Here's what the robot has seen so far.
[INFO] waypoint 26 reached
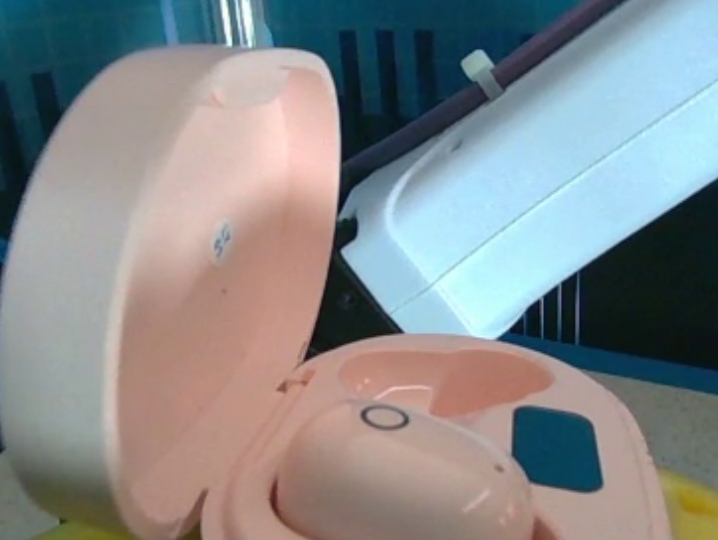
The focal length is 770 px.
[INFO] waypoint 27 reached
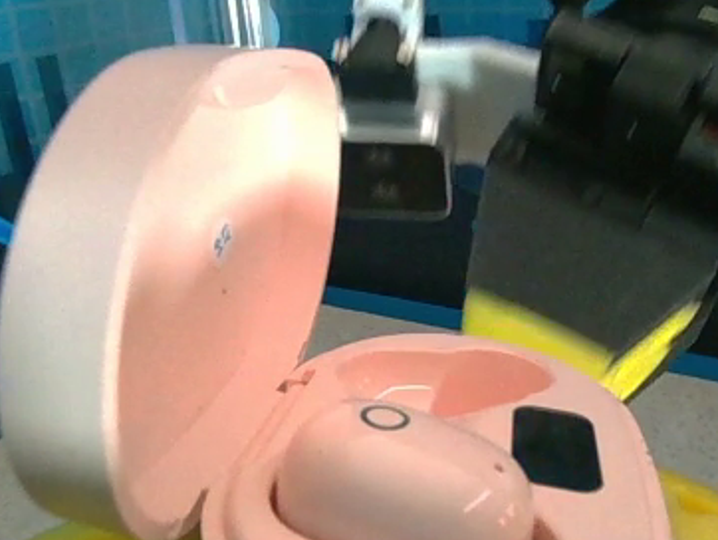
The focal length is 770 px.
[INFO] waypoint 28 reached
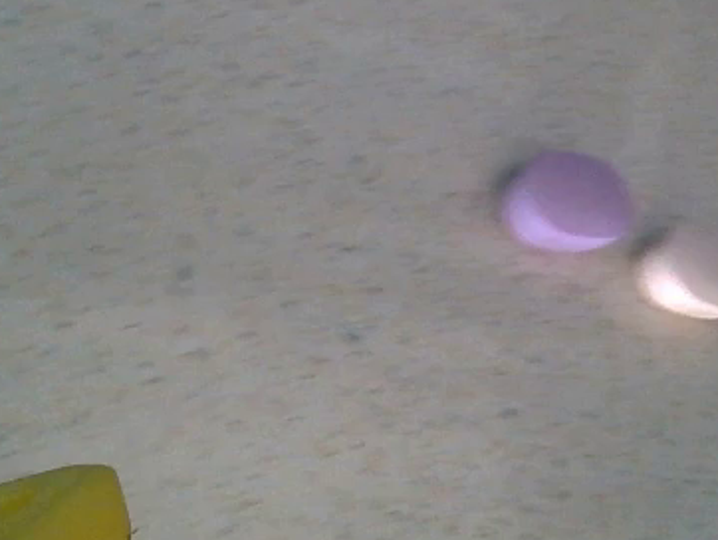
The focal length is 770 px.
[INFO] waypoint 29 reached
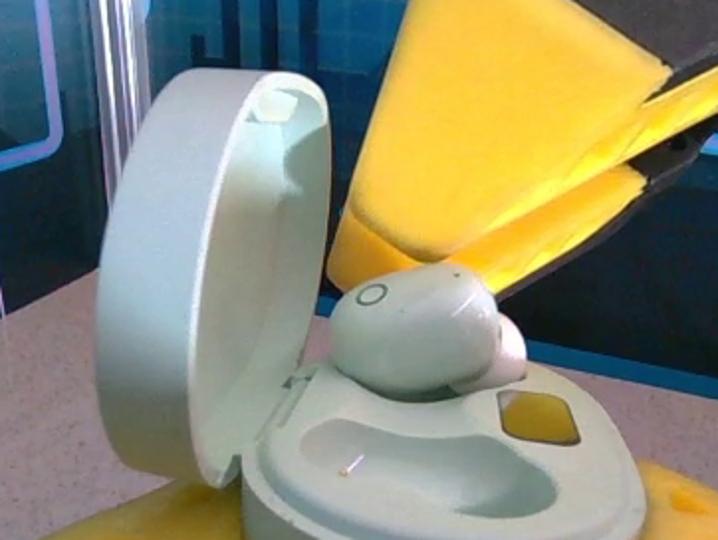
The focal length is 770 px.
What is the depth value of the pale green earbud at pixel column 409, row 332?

3.5 inches

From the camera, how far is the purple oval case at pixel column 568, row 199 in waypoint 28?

12.6 inches

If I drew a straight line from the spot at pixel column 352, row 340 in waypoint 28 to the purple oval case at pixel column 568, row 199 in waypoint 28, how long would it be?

4.3 inches

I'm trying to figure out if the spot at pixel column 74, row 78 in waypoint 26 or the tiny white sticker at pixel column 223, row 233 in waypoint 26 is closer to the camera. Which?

the tiny white sticker at pixel column 223, row 233 in waypoint 26

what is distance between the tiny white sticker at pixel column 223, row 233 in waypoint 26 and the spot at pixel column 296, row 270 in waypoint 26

0.7 inches

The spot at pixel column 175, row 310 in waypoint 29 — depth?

2.7 inches

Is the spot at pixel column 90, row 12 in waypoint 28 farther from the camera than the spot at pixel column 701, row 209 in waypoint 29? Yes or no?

no

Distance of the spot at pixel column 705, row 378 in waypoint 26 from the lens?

26.6 inches

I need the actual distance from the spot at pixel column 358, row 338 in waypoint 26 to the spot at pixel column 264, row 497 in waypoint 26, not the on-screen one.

6.3 inches

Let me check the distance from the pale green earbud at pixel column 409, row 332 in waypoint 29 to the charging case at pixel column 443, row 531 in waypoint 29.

1.2 inches

